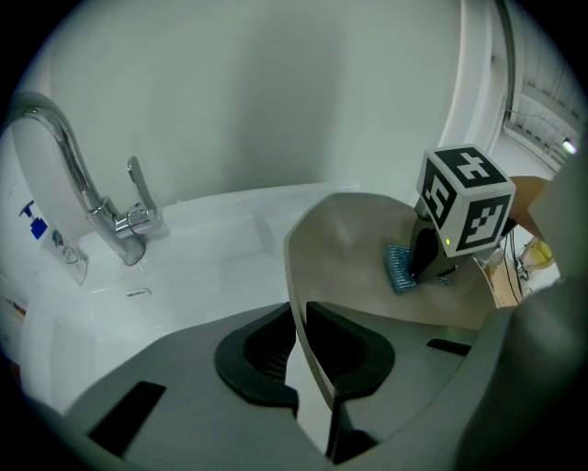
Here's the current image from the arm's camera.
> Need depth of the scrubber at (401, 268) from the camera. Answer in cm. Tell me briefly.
The camera is 19.7 centimetres from the scrubber at (401, 268).
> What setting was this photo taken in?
At a white sink with a faucet
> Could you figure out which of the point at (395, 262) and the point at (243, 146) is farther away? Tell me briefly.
The point at (243, 146) is deeper.
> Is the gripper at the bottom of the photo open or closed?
The gripper is closed on the rim of the beige container.
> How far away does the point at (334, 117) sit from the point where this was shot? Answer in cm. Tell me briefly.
29.8 centimetres.
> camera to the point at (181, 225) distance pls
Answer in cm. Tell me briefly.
Around 20.1 centimetres.
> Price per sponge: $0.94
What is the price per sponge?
$0.94
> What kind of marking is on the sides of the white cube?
Black and white square marker patterns
